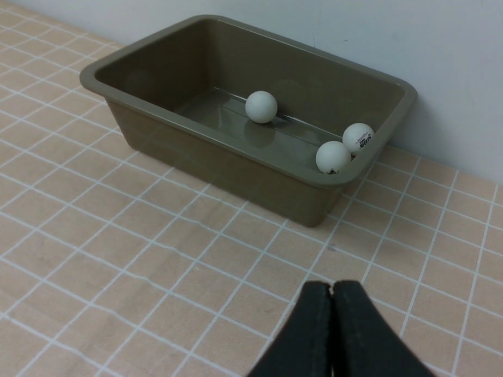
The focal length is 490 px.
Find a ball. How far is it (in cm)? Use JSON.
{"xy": [262, 105], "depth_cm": 60.5}
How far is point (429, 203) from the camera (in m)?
0.560
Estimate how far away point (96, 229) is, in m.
0.468
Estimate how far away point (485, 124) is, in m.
0.575
